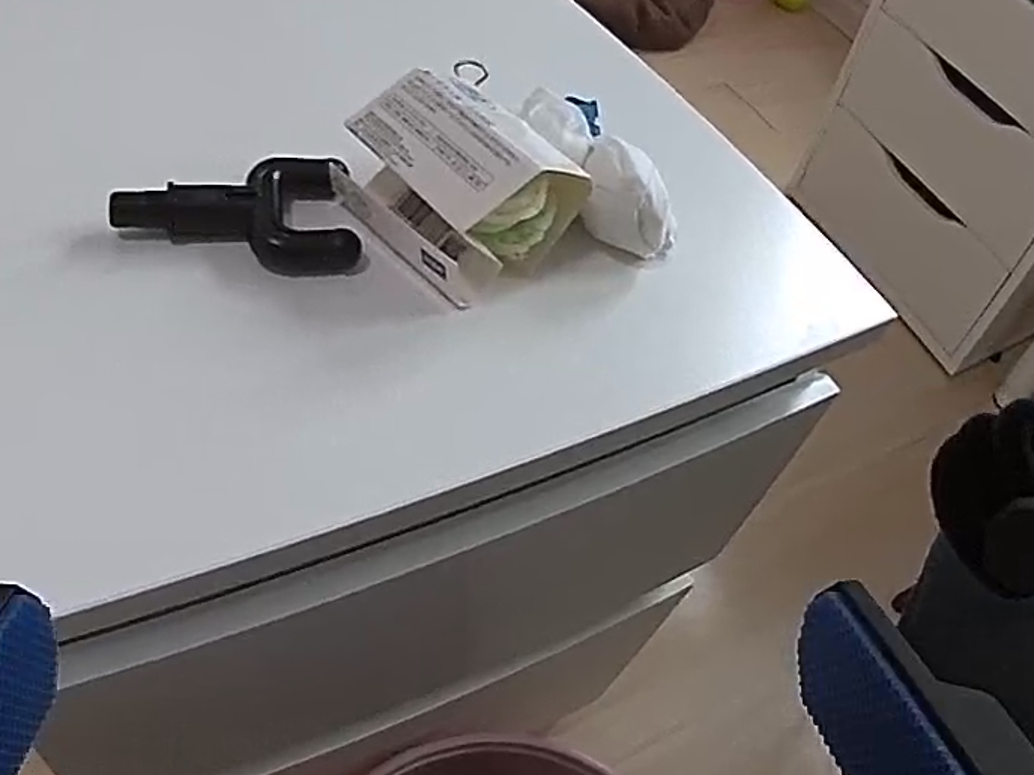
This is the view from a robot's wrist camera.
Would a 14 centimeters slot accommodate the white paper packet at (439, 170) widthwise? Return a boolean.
true
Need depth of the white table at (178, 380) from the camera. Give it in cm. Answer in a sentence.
The white table at (178, 380) sits 26.5 centimeters from the camera.
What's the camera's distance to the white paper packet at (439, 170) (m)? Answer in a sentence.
The white paper packet at (439, 170) appears at a camera distance of 0.284 meters.
